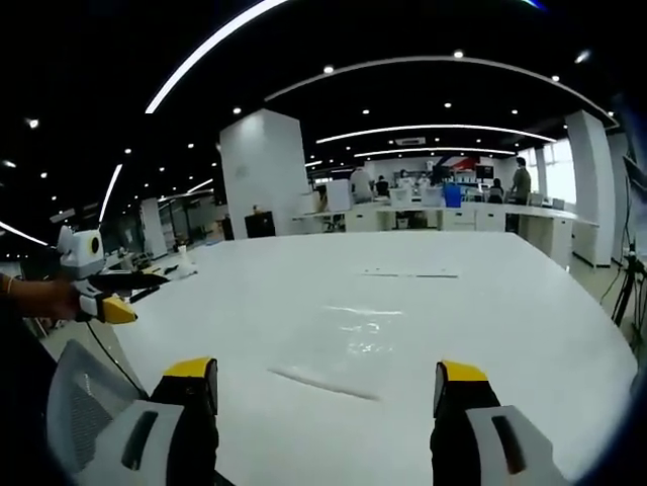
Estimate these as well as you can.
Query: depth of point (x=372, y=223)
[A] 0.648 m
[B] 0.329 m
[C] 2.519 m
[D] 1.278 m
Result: C
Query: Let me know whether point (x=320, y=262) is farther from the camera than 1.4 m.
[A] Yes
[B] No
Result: B
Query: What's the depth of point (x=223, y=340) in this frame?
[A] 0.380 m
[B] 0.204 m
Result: A
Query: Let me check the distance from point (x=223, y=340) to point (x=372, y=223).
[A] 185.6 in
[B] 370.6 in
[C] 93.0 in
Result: C
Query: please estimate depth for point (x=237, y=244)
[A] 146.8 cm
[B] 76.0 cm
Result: A
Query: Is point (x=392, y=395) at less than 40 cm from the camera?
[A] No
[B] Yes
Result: B
